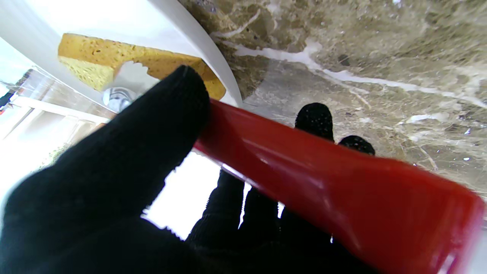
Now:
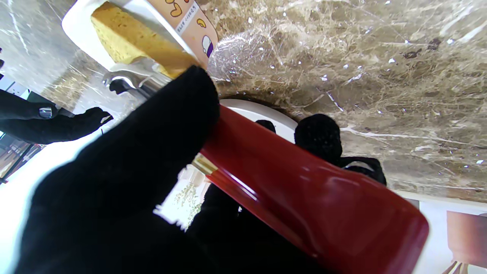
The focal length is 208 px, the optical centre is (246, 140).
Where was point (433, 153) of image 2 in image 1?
[434, 130]
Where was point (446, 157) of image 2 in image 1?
[451, 140]
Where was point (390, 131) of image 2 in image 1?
[388, 70]
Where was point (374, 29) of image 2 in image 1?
out of view
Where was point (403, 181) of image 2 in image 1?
hidden
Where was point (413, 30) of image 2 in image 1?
out of view
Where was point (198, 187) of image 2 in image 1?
hidden
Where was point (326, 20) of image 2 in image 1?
out of view
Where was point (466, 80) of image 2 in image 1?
out of view
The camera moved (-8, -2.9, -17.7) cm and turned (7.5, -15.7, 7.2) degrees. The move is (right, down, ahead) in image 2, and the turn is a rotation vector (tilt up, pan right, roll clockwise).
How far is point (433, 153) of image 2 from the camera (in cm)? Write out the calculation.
Same point in image 1: (434, 130)
Lens distortion: small
With the camera's turn undone = (434, 130) rotated by (-7.5, 15.7, -7.2) degrees = (572, 122)
Parallax in x = 572 - 433 = 139 px
Pixels from centre = 572 - 246 = 326 px
Depth = (focal length · move right - pixels from centre · move ahead) / parallax = (208 · (-8) - 326 · (-17.7)) / 139 = (-1664 - (-5770.2)) / 139 = 4106.2 / 139 = 29.5 cm
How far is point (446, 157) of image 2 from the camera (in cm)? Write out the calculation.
Same point in image 1: (451, 140)
Lens distortion: small
With the camera's turn undone = (451, 140) rotated by (-7.5, 15.7, -7.2) degrees = (610, 132)
Parallax in x = 610 - 446 = 164 px
Pixels from centre = 610 - 246 = 364 px
Depth = (focal length · move right - pixels from centre · move ahead) / parallax = (208 · (-8) - 364 · (-17.7)) / 164 = (-1664 - (-6442.8)) / 164 = 4778.8 / 164 = 29.1 cm
